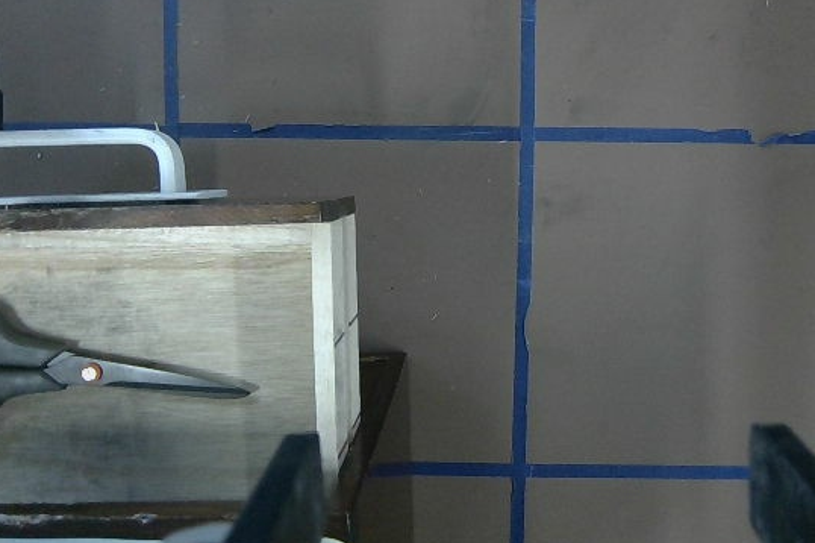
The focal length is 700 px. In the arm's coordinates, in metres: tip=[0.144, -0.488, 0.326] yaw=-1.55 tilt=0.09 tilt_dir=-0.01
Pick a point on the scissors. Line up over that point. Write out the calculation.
Scissors: pixel (29, 361)
Going straight down, the gripper lands at: (500, 265)
Error right in the picture ≈ -0.242 m
Error up in the picture ≈ -0.026 m
Picture right, in the arm's axes = (cos(yaw), sin(yaw)) = (cos(-1.55), sin(-1.55)) = (0.021, -1.000)
Picture up, in the arm's axes = (-sin(yaw), cos(yaw)) = (1.000, 0.021)
Move = error right * picture right + error up * picture up = -0.242 * (0.021, -1.000) + (-0.026) * (1.000, 0.021) = (-0.031, 0.241) m
New position = tip + move = (0.144, -0.488) + (-0.031, 0.241) = (0.113, -0.247) m
Distance to move = sqrt((-0.031)^2 + 0.241^2) = 0.243 m
Lined up before moving (within 0.02 m)? 0.243 >= 0.02, so no
